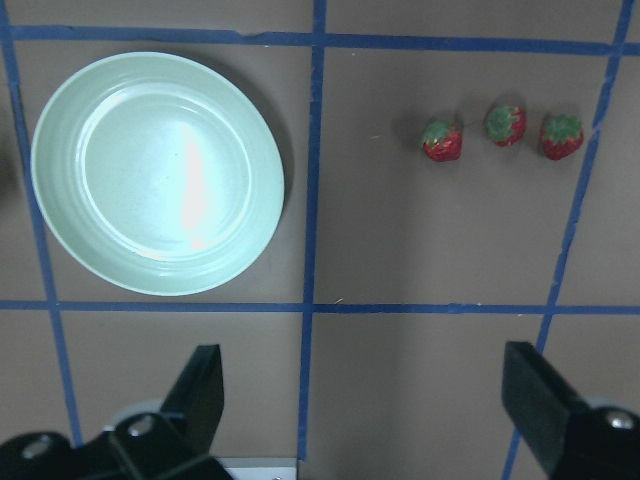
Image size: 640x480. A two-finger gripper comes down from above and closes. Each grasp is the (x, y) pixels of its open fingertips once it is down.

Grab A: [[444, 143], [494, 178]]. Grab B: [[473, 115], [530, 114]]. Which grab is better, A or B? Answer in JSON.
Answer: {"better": "B", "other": "misses"}

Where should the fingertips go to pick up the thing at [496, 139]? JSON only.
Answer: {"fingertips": [[486, 154], [515, 92]]}

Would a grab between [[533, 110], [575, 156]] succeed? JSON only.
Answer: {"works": true}

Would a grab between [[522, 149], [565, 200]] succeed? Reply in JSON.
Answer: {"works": false, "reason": "misses"}

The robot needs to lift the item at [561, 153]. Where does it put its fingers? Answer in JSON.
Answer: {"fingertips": [[537, 168], [570, 101]]}

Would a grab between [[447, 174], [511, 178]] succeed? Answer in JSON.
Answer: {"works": false, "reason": "misses"}

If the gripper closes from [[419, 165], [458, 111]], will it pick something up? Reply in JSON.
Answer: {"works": true}

